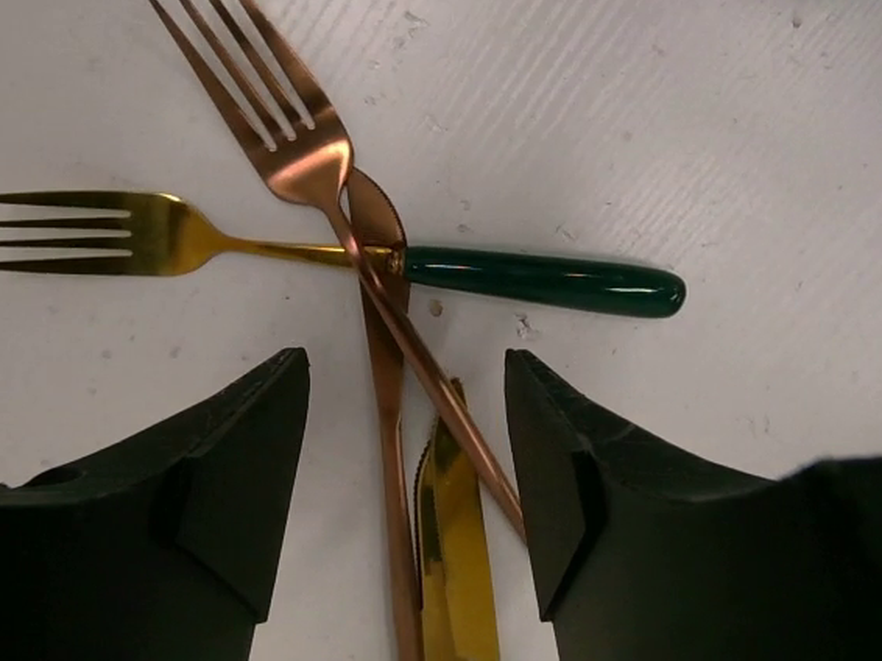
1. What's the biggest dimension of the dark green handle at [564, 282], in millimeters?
81 millimeters, roughly.
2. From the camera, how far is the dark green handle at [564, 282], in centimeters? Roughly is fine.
17 centimeters, roughly.
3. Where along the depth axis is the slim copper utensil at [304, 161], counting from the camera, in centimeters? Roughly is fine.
The camera is 16 centimeters from the slim copper utensil at [304, 161].
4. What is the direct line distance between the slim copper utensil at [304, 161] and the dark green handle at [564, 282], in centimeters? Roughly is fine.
Straight line: 8 centimeters.
